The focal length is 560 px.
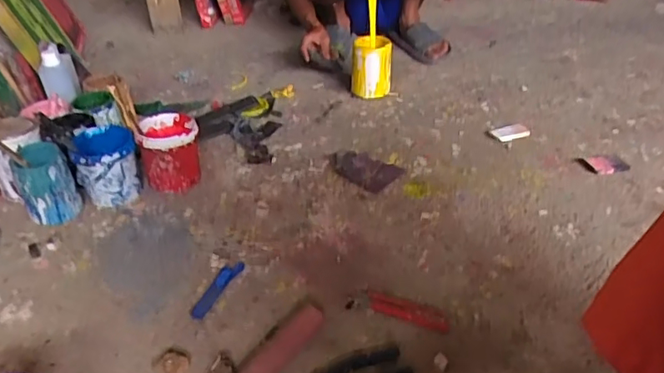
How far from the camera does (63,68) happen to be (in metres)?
1.21

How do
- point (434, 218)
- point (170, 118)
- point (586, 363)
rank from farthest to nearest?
point (170, 118), point (434, 218), point (586, 363)

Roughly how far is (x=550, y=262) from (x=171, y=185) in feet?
2.31

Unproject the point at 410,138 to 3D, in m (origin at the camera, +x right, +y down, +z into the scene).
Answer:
(0.170, -0.104, 1.217)

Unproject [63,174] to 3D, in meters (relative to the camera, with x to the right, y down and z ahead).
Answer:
(-0.486, -0.021, 1.012)

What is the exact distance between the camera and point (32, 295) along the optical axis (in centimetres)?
89.8

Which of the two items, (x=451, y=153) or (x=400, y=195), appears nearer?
(x=400, y=195)

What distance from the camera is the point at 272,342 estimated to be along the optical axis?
2.563 feet

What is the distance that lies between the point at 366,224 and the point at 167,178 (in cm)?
40.3

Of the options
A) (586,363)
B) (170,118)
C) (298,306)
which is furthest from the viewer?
(170,118)

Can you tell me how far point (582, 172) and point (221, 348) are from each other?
2.403ft

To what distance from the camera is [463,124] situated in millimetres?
1253

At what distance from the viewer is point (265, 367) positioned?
0.75 m

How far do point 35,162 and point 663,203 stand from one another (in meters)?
1.11

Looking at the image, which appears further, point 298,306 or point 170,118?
point 170,118

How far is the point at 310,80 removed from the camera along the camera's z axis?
1.39 metres

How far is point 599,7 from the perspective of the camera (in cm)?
168.7

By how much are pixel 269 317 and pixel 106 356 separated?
242mm

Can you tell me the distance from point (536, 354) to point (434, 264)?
21.0 centimetres

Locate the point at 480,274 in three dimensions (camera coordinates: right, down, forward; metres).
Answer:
(0.234, 0.139, 0.889)

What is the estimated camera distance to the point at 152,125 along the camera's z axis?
1121 millimetres

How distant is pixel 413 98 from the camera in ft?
4.25

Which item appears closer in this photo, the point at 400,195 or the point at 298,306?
the point at 298,306
